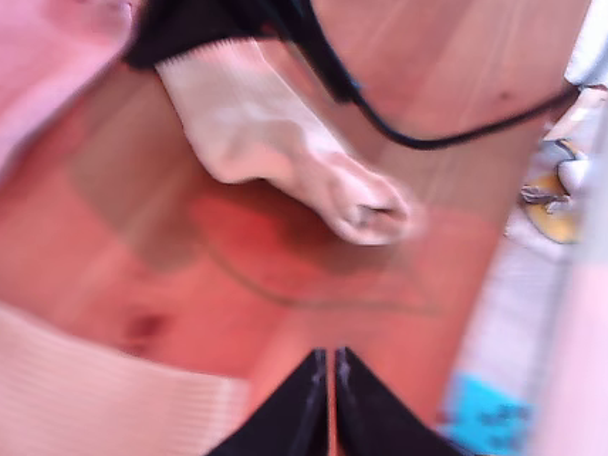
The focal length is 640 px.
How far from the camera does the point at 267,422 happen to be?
0.324ft

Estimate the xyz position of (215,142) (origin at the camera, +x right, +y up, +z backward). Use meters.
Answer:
(-0.047, 0.046, -0.343)

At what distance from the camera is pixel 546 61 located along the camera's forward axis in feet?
1.573

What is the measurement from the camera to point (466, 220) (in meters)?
0.378

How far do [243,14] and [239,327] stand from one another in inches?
5.74

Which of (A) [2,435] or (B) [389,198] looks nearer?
(A) [2,435]

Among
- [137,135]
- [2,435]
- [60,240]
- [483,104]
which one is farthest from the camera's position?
[483,104]

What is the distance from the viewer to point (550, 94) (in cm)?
46.0

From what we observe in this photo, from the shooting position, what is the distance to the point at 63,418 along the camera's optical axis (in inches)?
10.27

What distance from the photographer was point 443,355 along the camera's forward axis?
1.068 feet

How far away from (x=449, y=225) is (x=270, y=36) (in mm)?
152

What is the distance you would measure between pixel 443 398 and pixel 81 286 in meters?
0.181

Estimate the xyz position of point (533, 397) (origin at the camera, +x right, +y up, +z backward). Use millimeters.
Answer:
(113, -83, -315)

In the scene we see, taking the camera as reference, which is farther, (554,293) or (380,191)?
(554,293)

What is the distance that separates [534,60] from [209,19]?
27.9cm

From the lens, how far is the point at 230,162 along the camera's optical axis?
336 mm

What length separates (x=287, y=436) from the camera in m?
0.094

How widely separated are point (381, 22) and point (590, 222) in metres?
0.200

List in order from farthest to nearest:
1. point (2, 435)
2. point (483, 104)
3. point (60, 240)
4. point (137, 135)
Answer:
point (483, 104)
point (137, 135)
point (60, 240)
point (2, 435)

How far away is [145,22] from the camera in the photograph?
0.322m

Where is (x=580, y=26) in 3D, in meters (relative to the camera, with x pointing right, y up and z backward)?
(0.221, 0.161, -0.515)

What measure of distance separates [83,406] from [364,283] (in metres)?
0.149
